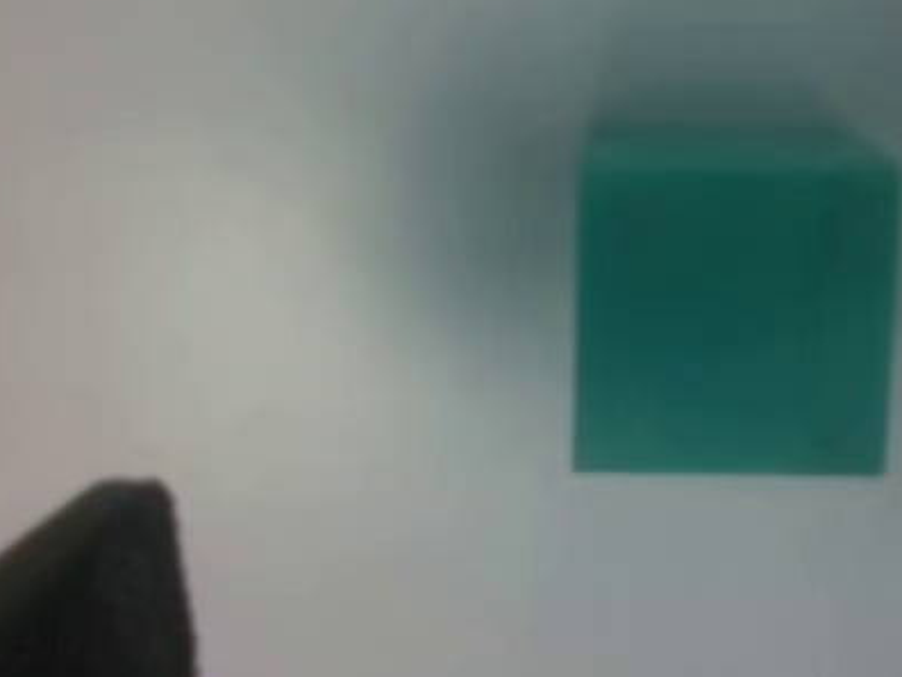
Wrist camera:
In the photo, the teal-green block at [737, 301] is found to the right of the gripper.
